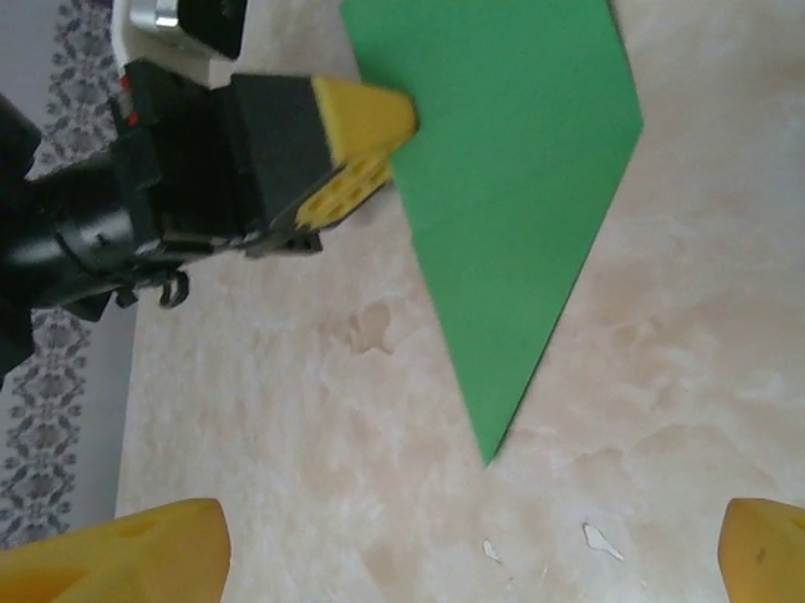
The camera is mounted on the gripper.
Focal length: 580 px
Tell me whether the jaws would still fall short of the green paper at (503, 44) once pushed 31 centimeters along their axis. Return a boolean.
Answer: false
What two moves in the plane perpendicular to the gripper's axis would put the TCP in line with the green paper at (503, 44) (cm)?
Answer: 1.2 centimeters right, 6.8 centimeters up
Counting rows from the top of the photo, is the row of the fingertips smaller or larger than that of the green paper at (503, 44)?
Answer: larger
